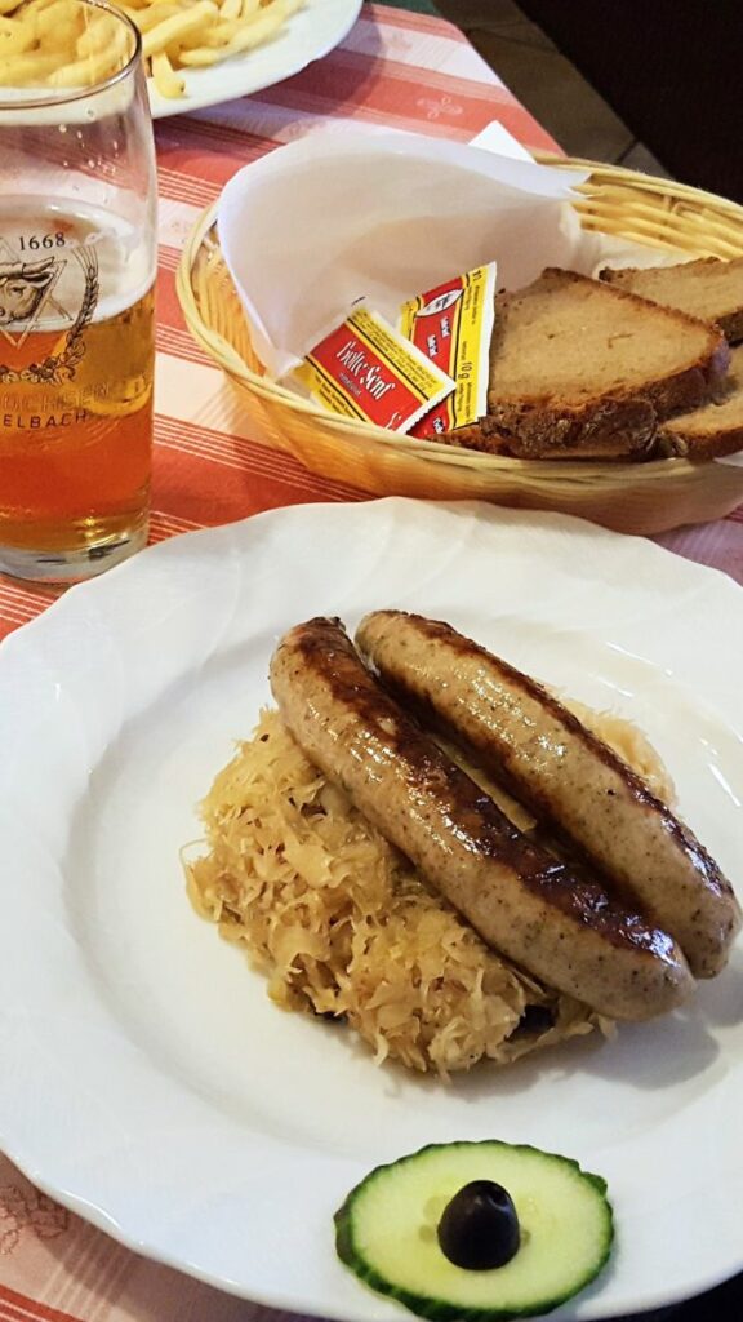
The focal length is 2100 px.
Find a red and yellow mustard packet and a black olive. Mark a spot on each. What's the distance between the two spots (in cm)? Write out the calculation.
Red and yellow mustard packet: at (455, 344), depth ≈ 86.3 cm
Black olive: at (480, 1227), depth ≈ 55.2 cm
Difference in the image plane ≈ 27.9 cm
Depth difference = 86.3 - 55.2 = 31.1 cm
Distance = √(difference in the image plane² + depth difference²) = √(27.9² + 31.1²) = 41.8 cm
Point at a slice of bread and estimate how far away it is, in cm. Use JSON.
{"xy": [594, 369], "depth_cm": 86.4}
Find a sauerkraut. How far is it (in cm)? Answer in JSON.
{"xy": [357, 922], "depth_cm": 66.8}
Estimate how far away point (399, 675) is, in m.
0.71
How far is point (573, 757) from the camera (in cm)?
66.1
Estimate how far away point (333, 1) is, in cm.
109.3
